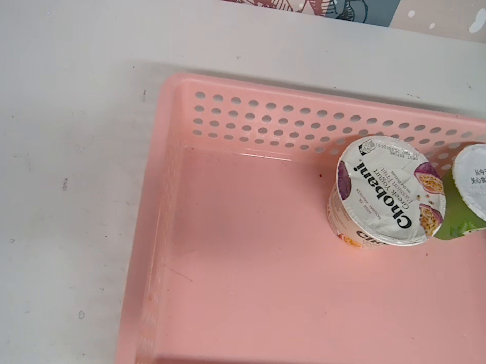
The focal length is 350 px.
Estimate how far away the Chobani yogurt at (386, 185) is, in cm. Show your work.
Real size ≈ 9.3 cm
Opposite edges: (386, 136), (386, 245)
Size in pixels = 245 − 136 = 109 px
Distance = focal length × real size / size in pixels = 350 × 9.3 / 109 = 29.9 cm
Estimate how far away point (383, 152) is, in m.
0.300
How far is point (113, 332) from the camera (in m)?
0.274
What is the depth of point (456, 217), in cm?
29.3
